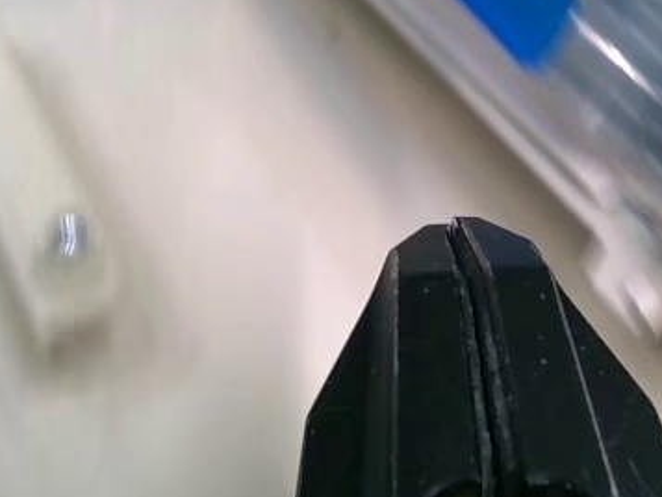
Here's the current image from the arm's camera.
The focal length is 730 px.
(1) What is the depth value of the spot at pixel (607, 284)?
[A] 67.4 centimetres
[B] 17.8 centimetres
[C] 34.7 centimetres
Solution: [B] 17.8 centimetres
(2) Let me know the depth of the spot at pixel (585, 329).
[A] 13.8 centimetres
[B] 7.0 centimetres
Solution: [B] 7.0 centimetres
(3) How far is it from the spot at pixel (206, 295) over to the spot at pixel (280, 342) (cm)?
Solution: 2.2 centimetres
(4) quick q: the spot at pixel (180, 243) under 10 centimetres from the cam?
[A] Yes
[B] No
Solution: [B] No
(5) In this image, is the spot at pixel (76, 132) over 10 centimetres away from the camera?
[A] Yes
[B] No
Solution: [A] Yes
(6) Please determine how far apart the spot at pixel (620, 229) and the spot at pixel (76, 132) are.
[A] 4.0 centimetres
[B] 15.3 centimetres
[C] 7.8 centimetres
[D] 30.1 centimetres
Solution: [B] 15.3 centimetres
(7) please estimate depth for the spot at pixel (280, 342)
[A] 18.1 centimetres
[B] 30.1 centimetres
Solution: [A] 18.1 centimetres
(8) What's the z-distance of the spot at pixel (206, 295) from the camera?
[A] 18.7 centimetres
[B] 8.8 centimetres
[C] 39.7 centimetres
Solution: [A] 18.7 centimetres
